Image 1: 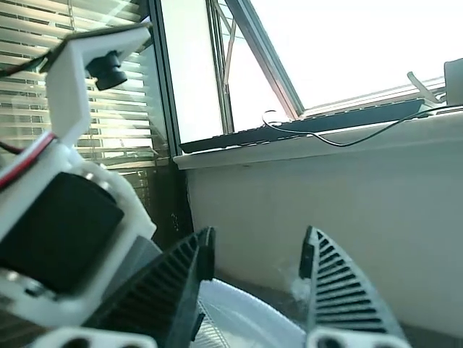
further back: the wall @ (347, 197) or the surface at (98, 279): wall @ (347, 197)
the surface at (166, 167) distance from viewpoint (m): 0.836
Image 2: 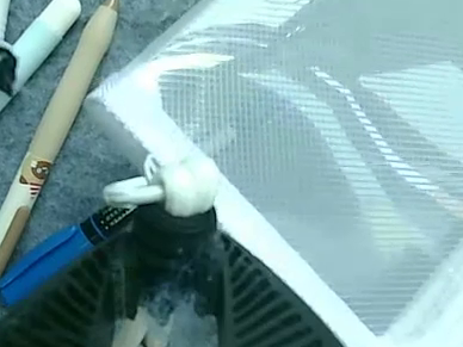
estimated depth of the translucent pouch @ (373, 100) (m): 0.217
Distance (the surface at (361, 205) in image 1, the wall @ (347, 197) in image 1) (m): 0.023
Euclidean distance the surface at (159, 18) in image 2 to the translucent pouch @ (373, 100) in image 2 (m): 0.091
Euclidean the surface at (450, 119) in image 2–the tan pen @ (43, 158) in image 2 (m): 0.160
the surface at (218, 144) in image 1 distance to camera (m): 0.687
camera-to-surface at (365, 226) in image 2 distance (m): 0.218
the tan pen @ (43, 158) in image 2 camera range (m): 0.199
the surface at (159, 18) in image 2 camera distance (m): 0.208
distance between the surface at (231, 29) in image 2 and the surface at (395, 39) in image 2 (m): 0.066
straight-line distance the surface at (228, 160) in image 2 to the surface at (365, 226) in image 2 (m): 0.060
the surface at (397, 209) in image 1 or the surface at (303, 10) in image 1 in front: surface at (397, 209) in image 1
